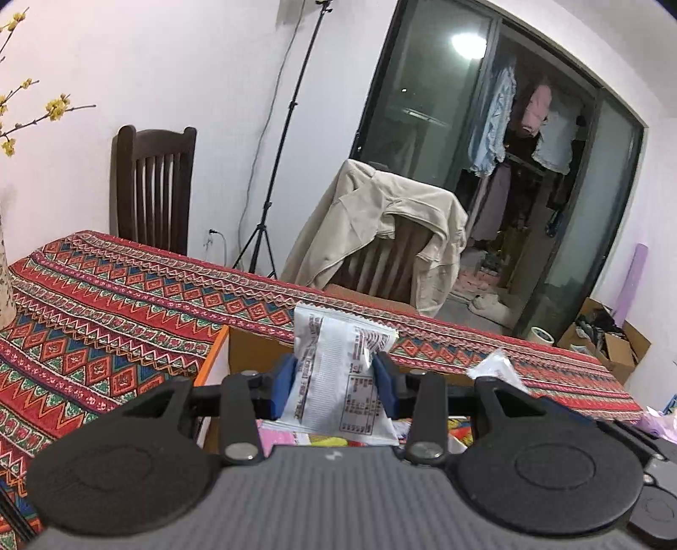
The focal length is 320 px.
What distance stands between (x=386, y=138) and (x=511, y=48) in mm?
1426

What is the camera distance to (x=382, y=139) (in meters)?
1.77

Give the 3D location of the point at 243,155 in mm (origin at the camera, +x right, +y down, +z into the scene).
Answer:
(-446, -616, 1418)

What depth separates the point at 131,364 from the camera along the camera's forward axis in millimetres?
295

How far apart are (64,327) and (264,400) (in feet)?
1.24

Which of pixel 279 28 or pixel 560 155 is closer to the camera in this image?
pixel 279 28

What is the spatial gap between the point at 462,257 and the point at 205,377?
3.73 m

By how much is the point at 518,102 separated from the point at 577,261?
145.9cm

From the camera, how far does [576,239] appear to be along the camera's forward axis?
1.99 meters

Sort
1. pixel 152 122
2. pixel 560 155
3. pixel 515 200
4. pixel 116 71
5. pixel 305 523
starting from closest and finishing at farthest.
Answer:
pixel 305 523, pixel 116 71, pixel 152 122, pixel 560 155, pixel 515 200

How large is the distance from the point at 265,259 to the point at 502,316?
2.10m

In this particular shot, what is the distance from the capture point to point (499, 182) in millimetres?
2883

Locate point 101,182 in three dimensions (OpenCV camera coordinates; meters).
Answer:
(-0.537, -0.229, 0.555)

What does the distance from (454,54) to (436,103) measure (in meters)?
0.39

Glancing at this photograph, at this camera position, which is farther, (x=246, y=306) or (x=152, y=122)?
(x=152, y=122)

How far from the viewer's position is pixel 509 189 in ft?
9.94

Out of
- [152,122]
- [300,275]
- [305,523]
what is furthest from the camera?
[300,275]

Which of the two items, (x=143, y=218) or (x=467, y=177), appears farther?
(x=467, y=177)

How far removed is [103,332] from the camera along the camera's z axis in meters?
0.32

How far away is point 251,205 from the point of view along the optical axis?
1.67m

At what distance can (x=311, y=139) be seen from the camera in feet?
5.26

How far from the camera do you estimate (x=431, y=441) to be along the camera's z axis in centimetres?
6.3

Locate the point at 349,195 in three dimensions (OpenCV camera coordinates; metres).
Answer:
(0.049, -0.294, 1.052)
